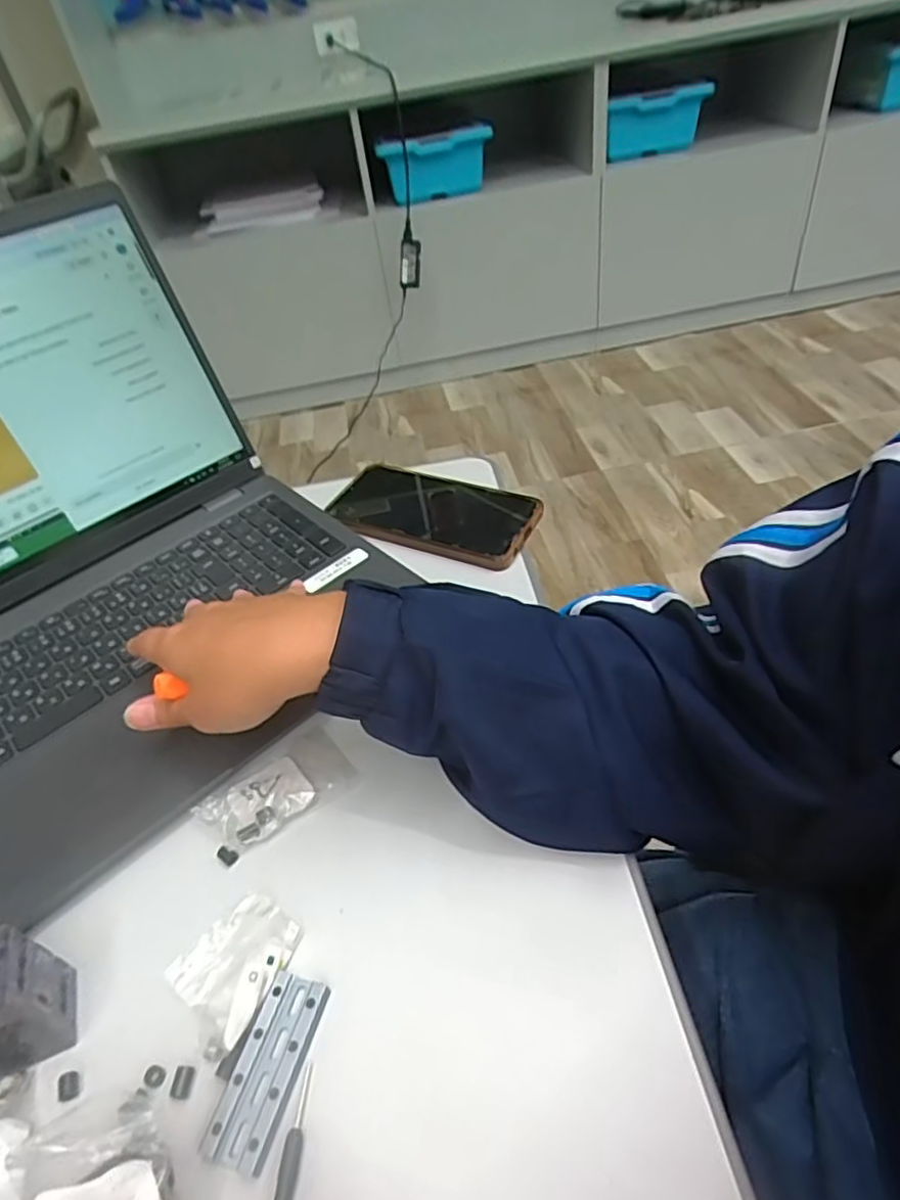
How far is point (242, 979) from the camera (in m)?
0.283
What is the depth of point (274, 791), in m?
0.350
